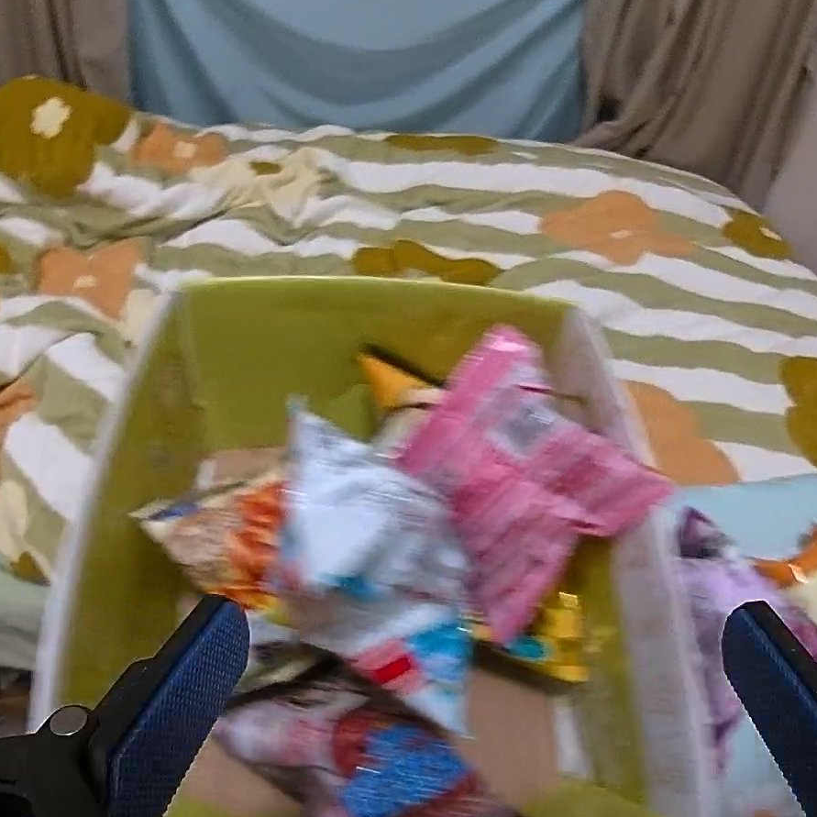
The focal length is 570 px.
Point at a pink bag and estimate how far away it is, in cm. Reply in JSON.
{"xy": [528, 476], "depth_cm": 24.8}
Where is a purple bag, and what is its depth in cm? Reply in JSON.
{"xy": [708, 589], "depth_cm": 27.5}
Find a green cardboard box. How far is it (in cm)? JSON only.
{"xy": [235, 357], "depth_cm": 31.9}
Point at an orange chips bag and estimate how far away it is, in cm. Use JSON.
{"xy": [226, 531], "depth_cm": 24.4}
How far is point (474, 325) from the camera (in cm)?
34.1
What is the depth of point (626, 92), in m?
1.110
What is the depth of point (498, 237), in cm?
89.7
